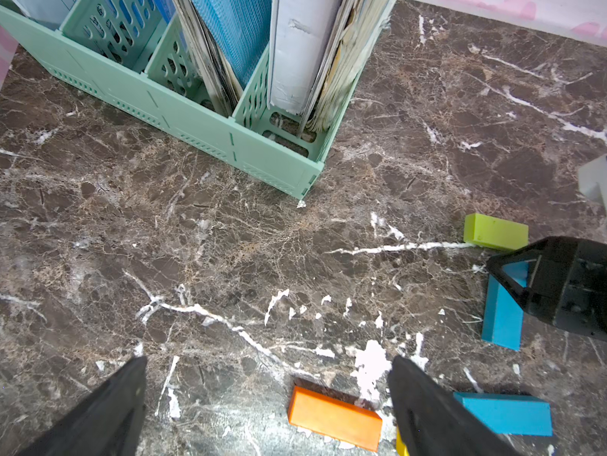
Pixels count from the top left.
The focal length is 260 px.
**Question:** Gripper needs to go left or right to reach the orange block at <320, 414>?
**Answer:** right

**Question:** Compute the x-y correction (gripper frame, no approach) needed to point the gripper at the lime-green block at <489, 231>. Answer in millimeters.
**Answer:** right by 244 / down by 42

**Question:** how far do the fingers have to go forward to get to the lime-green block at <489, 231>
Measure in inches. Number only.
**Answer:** 7.3

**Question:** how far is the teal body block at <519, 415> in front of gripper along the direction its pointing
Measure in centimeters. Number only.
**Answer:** 8.5

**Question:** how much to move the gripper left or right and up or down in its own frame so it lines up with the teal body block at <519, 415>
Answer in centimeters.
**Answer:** right by 25.2 / down by 18.2

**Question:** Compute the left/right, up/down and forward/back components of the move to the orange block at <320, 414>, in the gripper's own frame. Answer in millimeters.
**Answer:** right by 52 / down by 177 / forward by 84

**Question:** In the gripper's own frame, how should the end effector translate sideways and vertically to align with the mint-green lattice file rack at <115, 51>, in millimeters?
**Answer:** left by 162 / up by 122

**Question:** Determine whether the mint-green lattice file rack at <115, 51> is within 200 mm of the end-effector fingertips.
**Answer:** No.

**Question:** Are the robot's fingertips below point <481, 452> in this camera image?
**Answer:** No.

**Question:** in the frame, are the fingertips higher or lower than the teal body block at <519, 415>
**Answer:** Higher.

